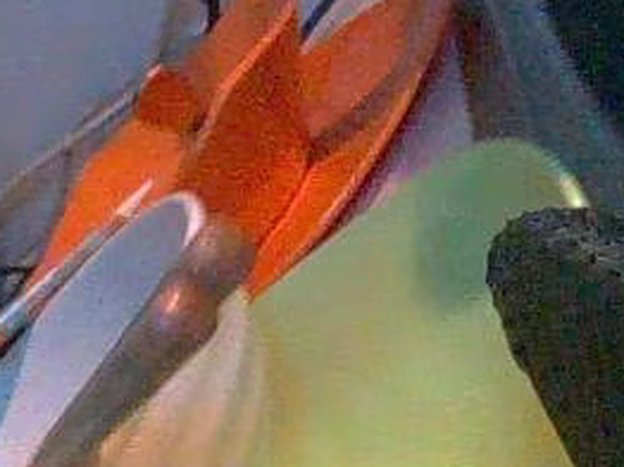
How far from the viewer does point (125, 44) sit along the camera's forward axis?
23.08 inches

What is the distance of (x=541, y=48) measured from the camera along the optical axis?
0.315 metres

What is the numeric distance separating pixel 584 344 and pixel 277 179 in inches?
11.76

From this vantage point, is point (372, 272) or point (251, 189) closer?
point (372, 272)

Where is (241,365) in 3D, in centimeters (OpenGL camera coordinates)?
(-1.6, -2.9, -21.3)

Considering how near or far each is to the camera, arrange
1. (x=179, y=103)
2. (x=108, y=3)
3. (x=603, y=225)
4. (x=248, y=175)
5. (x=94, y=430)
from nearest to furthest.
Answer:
(x=603, y=225) < (x=94, y=430) < (x=179, y=103) < (x=248, y=175) < (x=108, y=3)

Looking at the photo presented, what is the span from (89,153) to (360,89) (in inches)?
10.59

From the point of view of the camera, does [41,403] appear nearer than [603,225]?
No

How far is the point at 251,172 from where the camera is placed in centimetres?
37.1

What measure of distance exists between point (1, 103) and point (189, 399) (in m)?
0.484

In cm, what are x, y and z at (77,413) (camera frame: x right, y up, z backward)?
(-3.7, -2.8, -14.8)

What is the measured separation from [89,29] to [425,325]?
1.401ft

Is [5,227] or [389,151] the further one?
[5,227]

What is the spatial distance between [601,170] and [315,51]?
0.246 meters

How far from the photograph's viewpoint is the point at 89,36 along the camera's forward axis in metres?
0.586

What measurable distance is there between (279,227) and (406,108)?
6.6cm

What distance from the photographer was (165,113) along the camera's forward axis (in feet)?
1.050

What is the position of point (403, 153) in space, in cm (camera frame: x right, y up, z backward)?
(3.0, 2.7, -33.9)

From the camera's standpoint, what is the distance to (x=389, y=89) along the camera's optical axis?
15.21 inches

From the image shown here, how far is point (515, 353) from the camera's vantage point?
0.106 m

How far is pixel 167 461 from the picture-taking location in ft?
0.590

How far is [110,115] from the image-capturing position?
610mm

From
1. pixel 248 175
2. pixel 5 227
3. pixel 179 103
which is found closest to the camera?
pixel 179 103
